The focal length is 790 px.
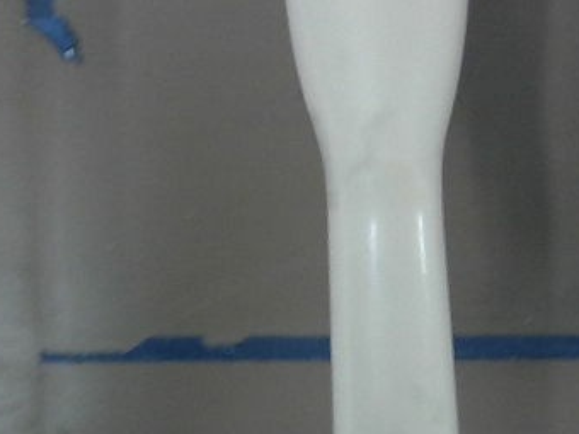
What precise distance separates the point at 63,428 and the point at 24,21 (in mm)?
151

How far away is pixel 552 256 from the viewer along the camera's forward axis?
0.31 metres

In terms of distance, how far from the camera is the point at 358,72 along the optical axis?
153 mm

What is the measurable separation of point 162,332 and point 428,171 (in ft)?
0.57

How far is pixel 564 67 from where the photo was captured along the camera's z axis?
1.004ft

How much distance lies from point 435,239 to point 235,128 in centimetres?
16.4

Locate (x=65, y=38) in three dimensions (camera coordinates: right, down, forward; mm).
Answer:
(-81, -65, 299)

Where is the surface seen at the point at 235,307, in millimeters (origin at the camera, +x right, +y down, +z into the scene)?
(-20, 34, 301)

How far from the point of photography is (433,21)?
6.09 inches

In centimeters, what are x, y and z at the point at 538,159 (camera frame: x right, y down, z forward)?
(9.7, -2.3, 30.6)

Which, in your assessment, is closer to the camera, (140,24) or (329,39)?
(329,39)

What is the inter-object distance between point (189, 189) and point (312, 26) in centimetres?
15.0

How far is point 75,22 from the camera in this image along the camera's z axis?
29.9 cm

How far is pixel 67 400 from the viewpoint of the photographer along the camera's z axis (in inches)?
11.75

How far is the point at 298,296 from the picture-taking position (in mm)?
302

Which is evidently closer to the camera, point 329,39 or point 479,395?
point 329,39

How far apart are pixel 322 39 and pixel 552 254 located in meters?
0.18

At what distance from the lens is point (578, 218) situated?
30.6cm

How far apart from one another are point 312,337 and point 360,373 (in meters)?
0.16

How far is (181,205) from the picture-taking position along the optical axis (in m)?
0.30
